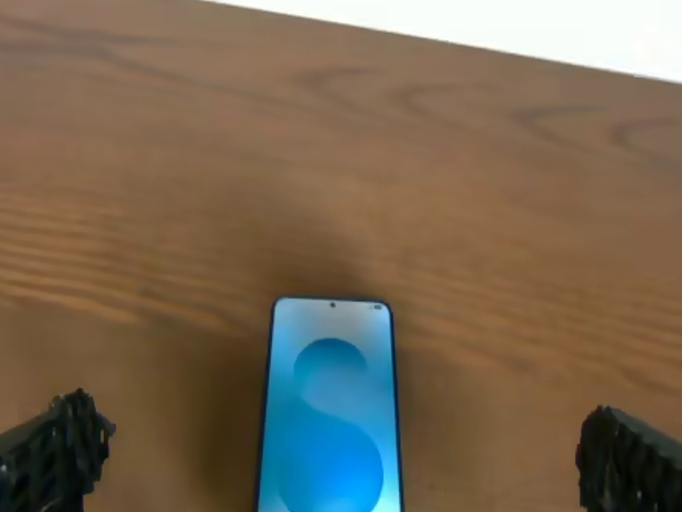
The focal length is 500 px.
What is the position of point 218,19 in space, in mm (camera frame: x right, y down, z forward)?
(-118, -228, 482)

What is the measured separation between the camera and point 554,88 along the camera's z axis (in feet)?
1.608

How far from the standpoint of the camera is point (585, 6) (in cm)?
46.9

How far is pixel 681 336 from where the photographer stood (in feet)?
1.138

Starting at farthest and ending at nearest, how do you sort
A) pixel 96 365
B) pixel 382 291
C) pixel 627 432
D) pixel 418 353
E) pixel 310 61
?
pixel 310 61, pixel 382 291, pixel 418 353, pixel 96 365, pixel 627 432

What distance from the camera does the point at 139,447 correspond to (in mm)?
263

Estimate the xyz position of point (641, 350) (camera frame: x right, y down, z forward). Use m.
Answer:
(0.202, 0.064, 0.336)

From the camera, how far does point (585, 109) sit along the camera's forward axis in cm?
47.9

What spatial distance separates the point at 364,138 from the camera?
0.417m

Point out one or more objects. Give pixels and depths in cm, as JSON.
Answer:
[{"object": "phone", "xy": [330, 367], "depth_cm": 29.2}]

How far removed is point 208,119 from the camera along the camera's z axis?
0.405 meters

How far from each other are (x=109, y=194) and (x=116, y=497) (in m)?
0.200

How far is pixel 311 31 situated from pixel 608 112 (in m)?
0.298

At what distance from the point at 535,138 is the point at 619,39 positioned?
0.160 meters

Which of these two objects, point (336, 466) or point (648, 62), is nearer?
point (336, 466)

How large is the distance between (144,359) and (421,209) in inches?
8.61

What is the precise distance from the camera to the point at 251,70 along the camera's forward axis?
17.57 inches

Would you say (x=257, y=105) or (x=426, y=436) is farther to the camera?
(x=257, y=105)
